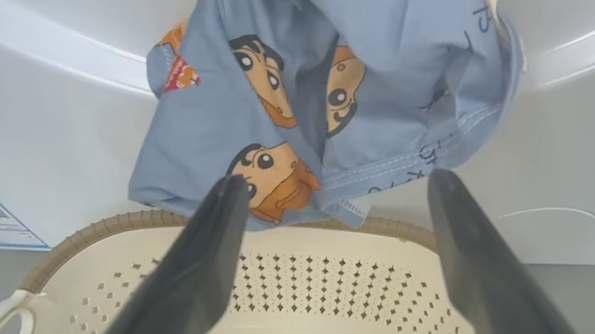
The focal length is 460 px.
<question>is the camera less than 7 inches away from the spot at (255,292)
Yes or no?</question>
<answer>no</answer>
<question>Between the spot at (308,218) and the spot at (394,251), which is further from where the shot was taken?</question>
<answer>the spot at (394,251)</answer>
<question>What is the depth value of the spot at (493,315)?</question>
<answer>about 2.6 inches</answer>
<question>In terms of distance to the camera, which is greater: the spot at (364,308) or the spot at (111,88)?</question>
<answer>the spot at (364,308)</answer>
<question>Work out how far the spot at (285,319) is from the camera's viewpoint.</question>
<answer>about 16.1 inches</answer>
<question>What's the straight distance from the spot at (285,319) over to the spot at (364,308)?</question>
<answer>about 2.7 inches</answer>
